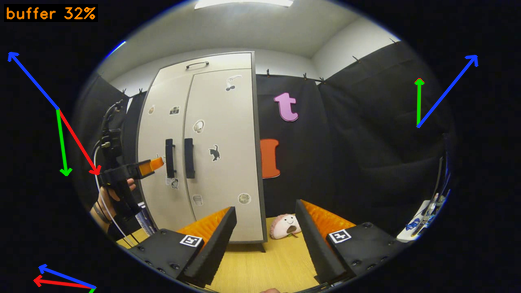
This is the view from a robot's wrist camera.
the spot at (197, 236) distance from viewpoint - 7.3cm.
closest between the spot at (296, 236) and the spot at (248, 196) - The spot at (248, 196).
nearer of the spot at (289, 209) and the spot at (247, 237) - The spot at (247, 237).
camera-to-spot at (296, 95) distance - 103.7cm.
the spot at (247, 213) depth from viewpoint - 39.8cm.
